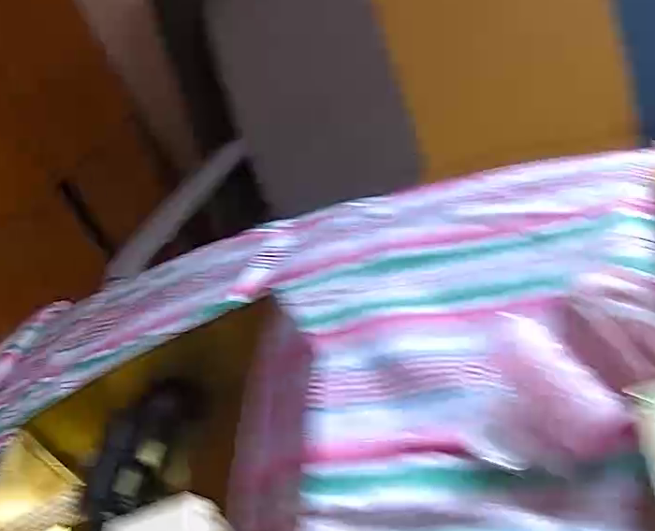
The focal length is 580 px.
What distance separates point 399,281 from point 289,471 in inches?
6.47

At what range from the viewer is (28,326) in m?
0.846

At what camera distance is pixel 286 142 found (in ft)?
3.777

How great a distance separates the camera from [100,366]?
0.544 meters

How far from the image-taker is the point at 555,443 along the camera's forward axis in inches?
7.80

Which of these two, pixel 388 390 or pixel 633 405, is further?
pixel 388 390

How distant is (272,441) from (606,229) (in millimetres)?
232

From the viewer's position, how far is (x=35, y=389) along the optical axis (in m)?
0.622

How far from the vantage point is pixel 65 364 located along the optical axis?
617 millimetres

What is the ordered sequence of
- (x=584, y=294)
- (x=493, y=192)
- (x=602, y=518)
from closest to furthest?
(x=602, y=518)
(x=584, y=294)
(x=493, y=192)

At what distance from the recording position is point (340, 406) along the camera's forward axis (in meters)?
0.308

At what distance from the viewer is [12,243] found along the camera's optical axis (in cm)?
121.7

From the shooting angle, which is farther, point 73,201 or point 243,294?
point 73,201

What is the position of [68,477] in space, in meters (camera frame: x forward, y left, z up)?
(0.421, 0.222, -0.154)

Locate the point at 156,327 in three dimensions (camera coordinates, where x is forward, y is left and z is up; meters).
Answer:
(0.532, 0.163, -0.050)

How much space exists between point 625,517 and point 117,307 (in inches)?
23.92

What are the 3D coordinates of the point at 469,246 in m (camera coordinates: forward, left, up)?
(0.378, -0.093, 0.014)

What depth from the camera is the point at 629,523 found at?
0.172 metres

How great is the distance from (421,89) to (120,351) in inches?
26.56

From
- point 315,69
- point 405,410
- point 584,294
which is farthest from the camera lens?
point 315,69

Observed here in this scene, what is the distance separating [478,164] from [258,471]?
847 millimetres

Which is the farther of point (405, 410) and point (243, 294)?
point (243, 294)

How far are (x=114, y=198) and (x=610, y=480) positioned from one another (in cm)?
150.0
